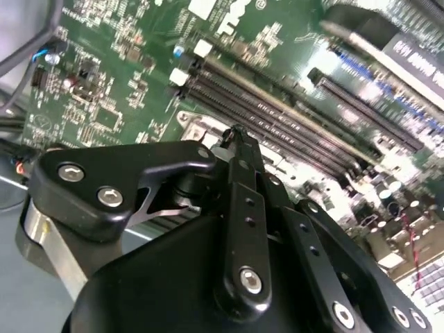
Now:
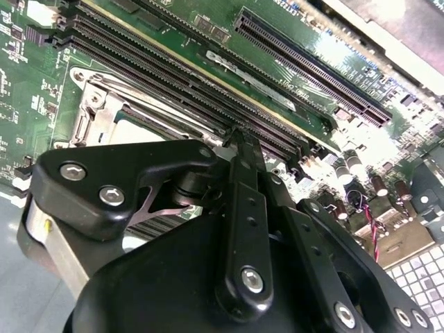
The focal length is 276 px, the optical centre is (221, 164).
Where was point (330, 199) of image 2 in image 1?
[371, 210]
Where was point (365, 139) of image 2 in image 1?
[401, 162]
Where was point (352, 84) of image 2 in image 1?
[392, 122]
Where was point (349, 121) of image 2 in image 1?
[389, 149]
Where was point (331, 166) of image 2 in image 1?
[371, 184]
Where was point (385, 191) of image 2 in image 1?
[417, 203]
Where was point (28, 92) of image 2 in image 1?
[137, 129]
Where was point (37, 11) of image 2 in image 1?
[178, 75]
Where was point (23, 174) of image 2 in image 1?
hidden
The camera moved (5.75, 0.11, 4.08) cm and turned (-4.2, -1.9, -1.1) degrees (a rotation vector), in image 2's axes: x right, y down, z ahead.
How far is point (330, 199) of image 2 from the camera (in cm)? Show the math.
Same point in image 1: (371, 210)
Lens distortion: small
Corrected for the turn = (371, 210) rotated by (4.2, 1.9, 1.1) degrees = (381, 193)
Shift in x = 381 − 330 = 51 px
Pixels from centre = 381 − 221 = 160 px
Depth = (focal length × move right − pixels from centre × move ahead) / shift = (276 × 5.75 − 160 × 4.08) / 51 = (1587 − 652.8) / 51 = 934.2 / 51 = 18.3 cm
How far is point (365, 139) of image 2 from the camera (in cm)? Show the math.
Same point in image 1: (401, 162)
Lens distortion: small
Corrected for the turn = (401, 162) rotated by (4.2, 1.9, 1.1) degrees = (415, 145)
Shift in x = 415 − 365 = 50 px
Pixels from centre = 415 − 221 = 194 px
Depth = (focal length × move right − pixels from centre × move ahead) / shift = (276 × 5.75 − 194 × 4.08) / 50 = (1587 − 791.52) / 50 = 795.48 / 50 = 15.9 cm
